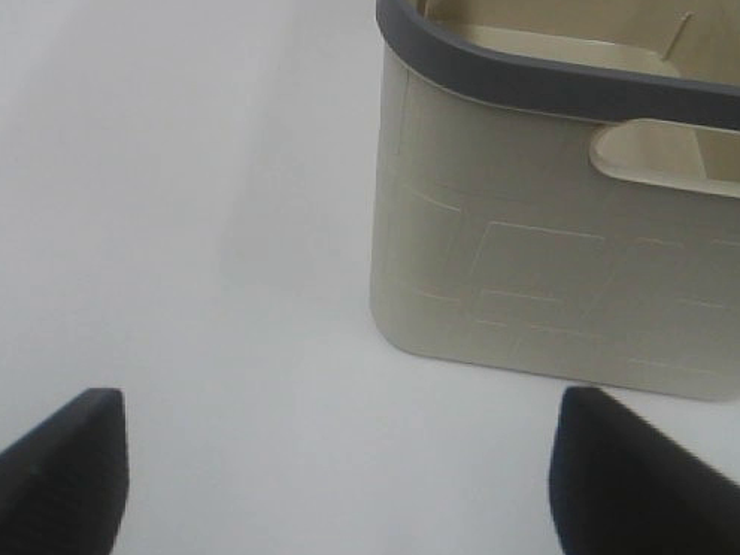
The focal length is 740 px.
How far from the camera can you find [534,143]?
0.859ft

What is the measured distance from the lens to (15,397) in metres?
0.375

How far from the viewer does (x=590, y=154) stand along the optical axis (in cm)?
26.3

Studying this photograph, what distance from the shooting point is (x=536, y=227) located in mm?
303

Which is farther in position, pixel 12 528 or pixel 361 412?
pixel 361 412

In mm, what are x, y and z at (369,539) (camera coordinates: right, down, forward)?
(-1, 122, 357)

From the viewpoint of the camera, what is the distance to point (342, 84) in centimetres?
54.0

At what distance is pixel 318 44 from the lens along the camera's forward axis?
0.564 metres

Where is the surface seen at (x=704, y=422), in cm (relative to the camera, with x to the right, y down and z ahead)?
(17.8, 7.7, 41.3)

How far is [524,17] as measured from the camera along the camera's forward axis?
58.3 centimetres

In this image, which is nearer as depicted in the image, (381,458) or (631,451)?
(631,451)

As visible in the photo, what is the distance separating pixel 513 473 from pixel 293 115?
280 mm

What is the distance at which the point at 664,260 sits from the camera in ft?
1.019

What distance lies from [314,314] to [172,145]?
160 millimetres

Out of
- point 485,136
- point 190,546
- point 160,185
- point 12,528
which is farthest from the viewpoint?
point 160,185

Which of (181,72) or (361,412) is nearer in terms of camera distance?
(361,412)

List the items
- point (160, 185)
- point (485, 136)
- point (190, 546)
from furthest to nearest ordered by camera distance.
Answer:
point (160, 185)
point (190, 546)
point (485, 136)

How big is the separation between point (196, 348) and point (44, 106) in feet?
0.715

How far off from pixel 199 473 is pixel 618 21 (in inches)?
17.87

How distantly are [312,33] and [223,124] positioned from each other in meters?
0.122

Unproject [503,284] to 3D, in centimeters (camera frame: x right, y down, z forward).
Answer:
(6.0, 0.3, 34.0)

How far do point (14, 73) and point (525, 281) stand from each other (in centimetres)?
38.9

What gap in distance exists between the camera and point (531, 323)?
0.366 m
